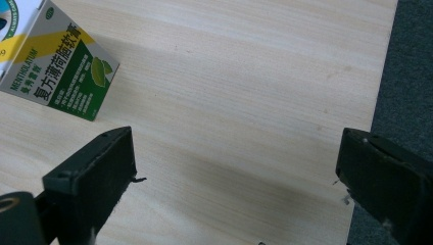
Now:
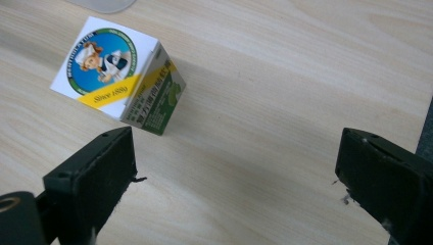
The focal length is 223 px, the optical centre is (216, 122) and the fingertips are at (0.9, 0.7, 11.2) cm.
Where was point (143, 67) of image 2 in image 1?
[27, 26]
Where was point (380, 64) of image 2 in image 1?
[327, 21]
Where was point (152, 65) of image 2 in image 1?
[41, 25]
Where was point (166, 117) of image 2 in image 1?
[96, 100]
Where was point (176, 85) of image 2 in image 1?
[100, 61]
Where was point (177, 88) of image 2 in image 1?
[104, 66]
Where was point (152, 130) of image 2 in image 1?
[73, 111]
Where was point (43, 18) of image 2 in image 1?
out of view
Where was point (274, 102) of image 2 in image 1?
[215, 73]
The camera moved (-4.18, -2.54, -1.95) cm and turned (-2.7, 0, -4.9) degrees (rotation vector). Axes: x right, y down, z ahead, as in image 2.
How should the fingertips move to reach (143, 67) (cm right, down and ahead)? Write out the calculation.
Match in image 1: (27, 26)
Lens distortion: small
Corrected for the turn = (27, 26) rotated by (2.7, 0, 4.9) degrees = (32, -3)
Parallax in x = 32 - 143 = -111 px
Pixels from centre = 32 - 216 = -184 px
Depth = (focal length * move right - pixels from centre * move ahead) / parallax = (223 * (-4.18) - (-184) * (-1.95)) / (-111) = (-932.14 - 358.8) / (-111) = -1290.94 / (-111) = 11.6 cm
Right of the camera = (x - centre x) * depth / focal length = (143 - 216) * 11.6 / 223 = -3.8 cm
Down from the camera = (y - centre y) * depth / focal length = (67 - 122) * 11.6 / 223 = -2.9 cm
From the fingertips = (right, down, depth) - fingertips = (-3.8, -2.9, 11.6) - (0.9, 0.7, 11.2) = (-4.7, -3.6, 0.4) cm
If I closed now, would that point be between the fingertips? no
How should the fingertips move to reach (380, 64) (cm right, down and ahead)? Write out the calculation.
Match in image 1: (327, 21)
Lens distortion: small
Corrected for the turn = (327, 21) rotated by (2.7, 0, 4.9) degrees = (338, 18)
Parallax in y = 18 - 64 = -46 px
Pixels from centre = 18 - 122 = -104 px
Depth = (focal length * move down - pixels from centre * move ahead) / parallax = (223 * (-2.54) - (-104) * (-1.95)) / (-46) = (-566.42 - 202.8) / (-46) = -769.22 / (-46) = 16.7 cm
Right of the camera: about 12.5 cm
Down from the camera: about -4.4 cm
From the fingertips = (right, down, depth) - fingertips = (12.5, -4.4, 16.7) - (0.9, 0.7, 11.2) = (11.6, -5.1, 5.5) cm
If I closed now, would that point be between the fingertips? no
